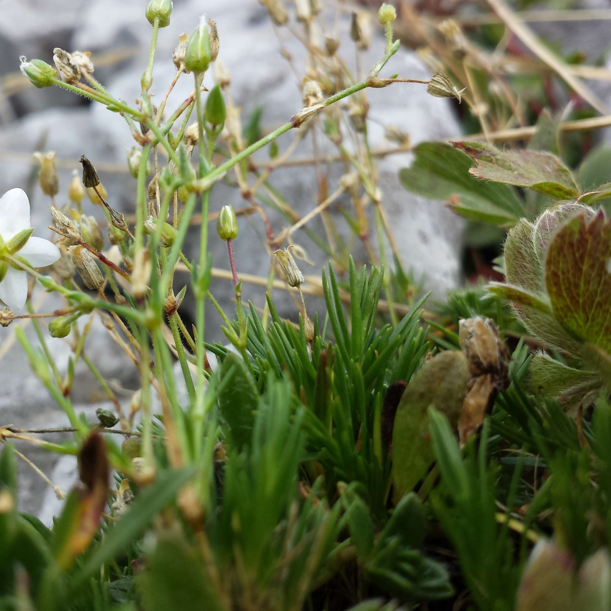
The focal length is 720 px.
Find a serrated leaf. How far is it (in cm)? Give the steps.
Position in the image: (415, 416)
Edge pixels: (394, 492), (453, 350)
Size in pixels = √((453 - 394)² + (492 - 350)²) = 154 px
Physical size ≈ 1.6 cm
Depth = focal length · physical size / size in pixels = 720 · 1.6 / 154 = 7.5 cm
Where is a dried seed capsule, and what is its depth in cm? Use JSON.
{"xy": [199, 48], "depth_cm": 7.5}
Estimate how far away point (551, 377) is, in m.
0.08
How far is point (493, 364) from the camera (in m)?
0.08
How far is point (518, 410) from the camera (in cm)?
8.3
